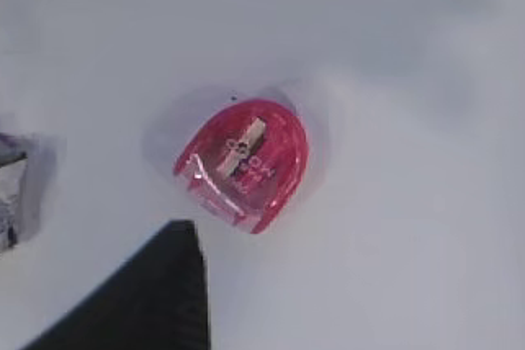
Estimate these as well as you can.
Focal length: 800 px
Where along the depth axis is the red pencil sharpener @ column 244, row 161, counting from the camera? Reply in plain English.
The depth is 25.8 centimeters.
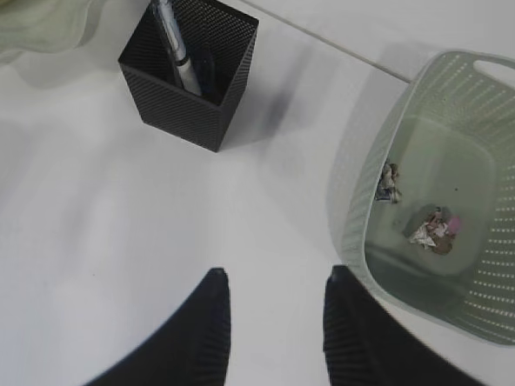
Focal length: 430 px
Where along the depth axis is the basket @ column 466, row 189, counting from the camera? Reply in plain English.
The depth is 41.3 centimeters.
